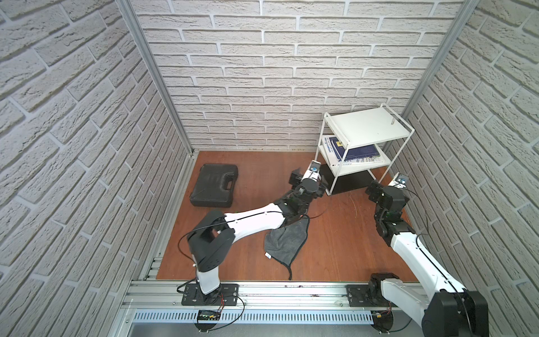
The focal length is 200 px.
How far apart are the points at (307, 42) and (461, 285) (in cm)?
88.3
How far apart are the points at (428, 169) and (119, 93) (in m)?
1.26
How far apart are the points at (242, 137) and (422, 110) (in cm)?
92.0
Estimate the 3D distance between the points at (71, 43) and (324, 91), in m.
0.89
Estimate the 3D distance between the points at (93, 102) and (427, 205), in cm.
130.0
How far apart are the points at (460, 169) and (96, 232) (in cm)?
124.4
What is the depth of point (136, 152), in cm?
78.9
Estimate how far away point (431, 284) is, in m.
0.45
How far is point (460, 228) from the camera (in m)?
0.74
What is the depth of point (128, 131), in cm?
74.4
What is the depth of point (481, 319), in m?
0.40
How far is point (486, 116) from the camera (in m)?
0.65
